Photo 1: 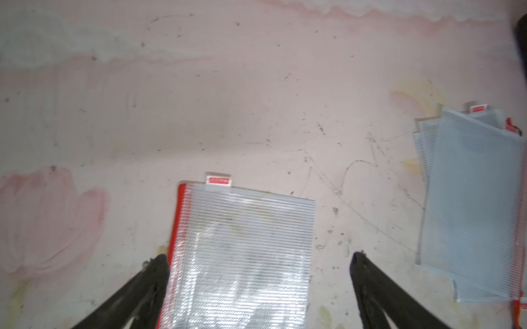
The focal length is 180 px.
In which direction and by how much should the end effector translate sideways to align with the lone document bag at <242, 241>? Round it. left: 2 cm
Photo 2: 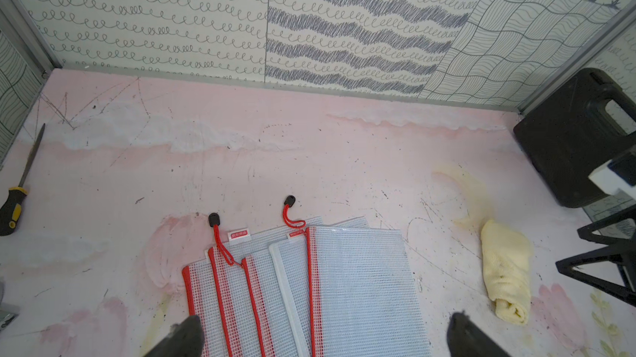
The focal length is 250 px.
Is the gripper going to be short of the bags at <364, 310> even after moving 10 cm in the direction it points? yep
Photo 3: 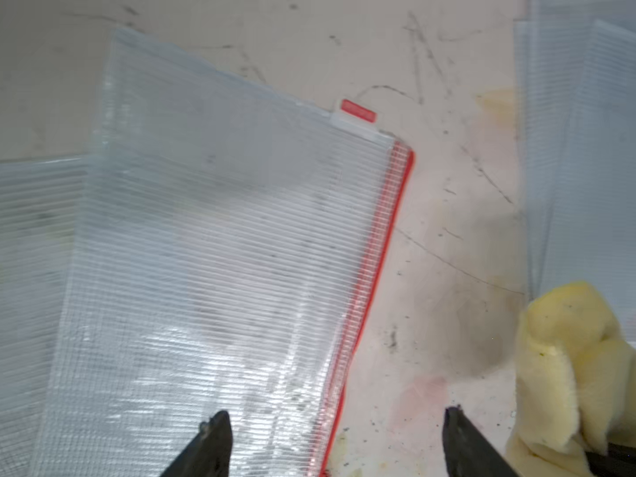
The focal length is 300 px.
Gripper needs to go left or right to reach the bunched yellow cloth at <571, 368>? right
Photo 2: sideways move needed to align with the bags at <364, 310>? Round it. right: 5 cm
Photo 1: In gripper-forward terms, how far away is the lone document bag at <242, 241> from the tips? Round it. about 10 cm
